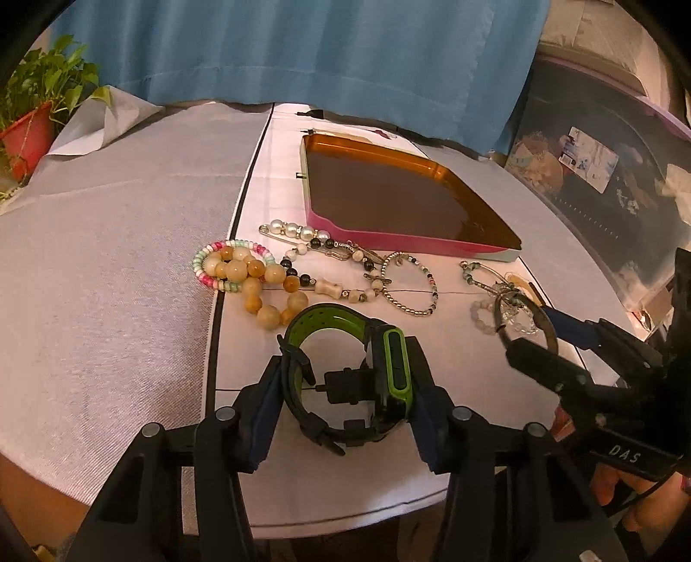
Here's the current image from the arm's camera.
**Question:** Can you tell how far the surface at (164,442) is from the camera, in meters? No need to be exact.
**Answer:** Somewhere near 0.06 m.

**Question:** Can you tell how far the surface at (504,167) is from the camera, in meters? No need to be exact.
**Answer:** Somewhere near 0.66 m.

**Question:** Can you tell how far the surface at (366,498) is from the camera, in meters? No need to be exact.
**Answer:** Somewhere near 0.10 m.

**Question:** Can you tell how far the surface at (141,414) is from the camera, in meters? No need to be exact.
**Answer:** Somewhere near 0.09 m.

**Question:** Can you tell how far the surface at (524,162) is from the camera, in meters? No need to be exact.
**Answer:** Somewhere near 0.57 m.

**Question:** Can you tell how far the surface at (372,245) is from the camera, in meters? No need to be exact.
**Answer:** Somewhere near 0.21 m.

